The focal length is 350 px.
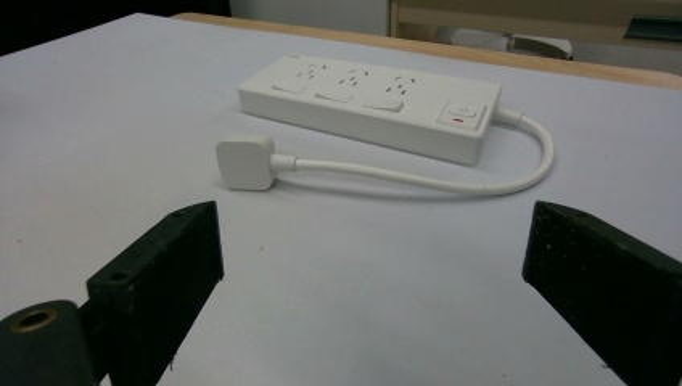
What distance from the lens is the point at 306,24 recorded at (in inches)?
64.77

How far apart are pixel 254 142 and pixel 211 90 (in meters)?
0.18

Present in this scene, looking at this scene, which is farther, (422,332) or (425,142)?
(425,142)

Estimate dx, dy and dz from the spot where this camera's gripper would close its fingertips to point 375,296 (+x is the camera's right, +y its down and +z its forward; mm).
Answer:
(9, 45, 62)

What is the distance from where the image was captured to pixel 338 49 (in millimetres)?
433

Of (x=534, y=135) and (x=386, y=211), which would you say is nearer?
(x=386, y=211)

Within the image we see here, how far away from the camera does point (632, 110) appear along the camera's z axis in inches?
11.44

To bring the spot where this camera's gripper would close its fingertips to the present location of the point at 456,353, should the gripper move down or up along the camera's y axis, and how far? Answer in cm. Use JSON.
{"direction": "down", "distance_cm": 6.3}

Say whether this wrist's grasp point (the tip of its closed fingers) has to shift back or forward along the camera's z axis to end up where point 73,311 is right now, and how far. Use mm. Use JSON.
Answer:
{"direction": "back", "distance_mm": 57}

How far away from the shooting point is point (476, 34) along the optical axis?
1.79 meters

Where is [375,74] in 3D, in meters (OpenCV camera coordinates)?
(0.031, -0.106, 0.313)

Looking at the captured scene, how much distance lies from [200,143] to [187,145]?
0.036 ft

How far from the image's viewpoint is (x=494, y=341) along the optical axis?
0.15 m

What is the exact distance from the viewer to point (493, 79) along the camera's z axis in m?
0.34

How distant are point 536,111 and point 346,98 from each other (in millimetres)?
163

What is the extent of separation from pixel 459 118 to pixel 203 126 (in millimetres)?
218

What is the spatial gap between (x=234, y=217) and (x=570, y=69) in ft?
1.33

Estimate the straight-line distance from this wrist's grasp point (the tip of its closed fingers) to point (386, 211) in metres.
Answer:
0.11

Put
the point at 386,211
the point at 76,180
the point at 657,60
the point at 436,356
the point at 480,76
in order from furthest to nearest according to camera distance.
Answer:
the point at 657,60
the point at 480,76
the point at 76,180
the point at 386,211
the point at 436,356

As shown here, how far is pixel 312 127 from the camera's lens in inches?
11.69

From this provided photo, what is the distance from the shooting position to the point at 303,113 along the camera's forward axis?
0.29 m

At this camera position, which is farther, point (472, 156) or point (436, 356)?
point (472, 156)

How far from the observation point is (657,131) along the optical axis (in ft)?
0.87

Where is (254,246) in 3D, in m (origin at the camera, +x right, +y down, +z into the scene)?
(-0.050, 0.032, 0.204)

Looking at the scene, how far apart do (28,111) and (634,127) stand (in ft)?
1.84

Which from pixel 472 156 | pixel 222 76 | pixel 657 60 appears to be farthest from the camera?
pixel 657 60

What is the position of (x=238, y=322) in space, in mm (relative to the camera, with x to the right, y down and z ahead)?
(-49, 63, 169)
